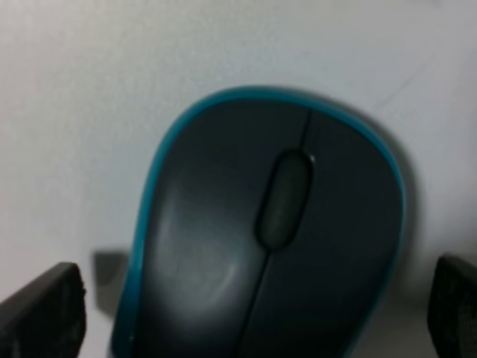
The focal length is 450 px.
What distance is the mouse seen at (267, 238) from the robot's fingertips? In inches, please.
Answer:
1.5 in
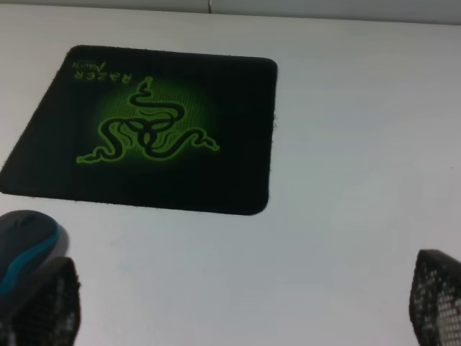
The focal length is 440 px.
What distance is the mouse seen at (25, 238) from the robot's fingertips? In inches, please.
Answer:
12.4 in
